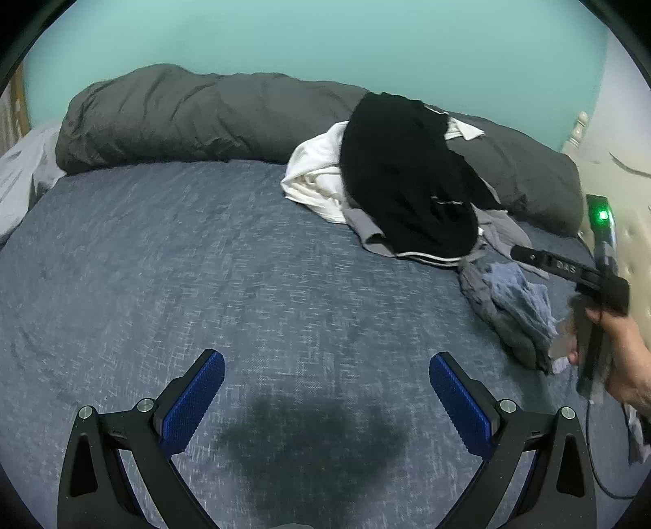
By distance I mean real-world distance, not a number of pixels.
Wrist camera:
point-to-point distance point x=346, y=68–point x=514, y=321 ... 81 cm.
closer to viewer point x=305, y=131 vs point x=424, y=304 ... Point x=424, y=304.
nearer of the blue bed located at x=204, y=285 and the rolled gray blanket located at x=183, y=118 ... The blue bed.
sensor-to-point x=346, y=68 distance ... 58 cm.
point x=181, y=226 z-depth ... 35 cm.
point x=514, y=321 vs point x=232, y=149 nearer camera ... Point x=514, y=321.
